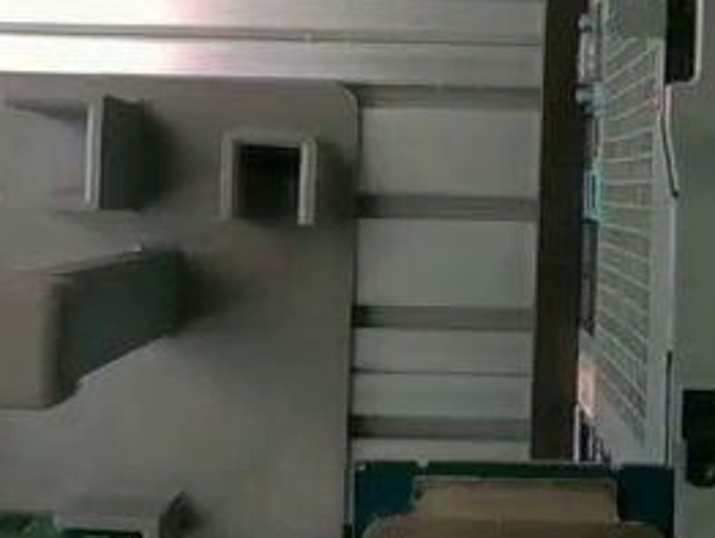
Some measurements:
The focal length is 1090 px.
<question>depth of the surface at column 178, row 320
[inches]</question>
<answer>approx. 15.5 inches</answer>
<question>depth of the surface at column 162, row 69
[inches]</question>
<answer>approx. 15.6 inches</answer>
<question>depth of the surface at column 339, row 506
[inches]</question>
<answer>approx. 15.6 inches</answer>
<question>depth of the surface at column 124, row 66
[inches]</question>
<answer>approx. 15.6 inches</answer>
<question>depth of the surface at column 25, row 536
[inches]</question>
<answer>approx. 15.0 inches</answer>
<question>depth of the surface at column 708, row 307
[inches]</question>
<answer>approx. 8.5 inches</answer>
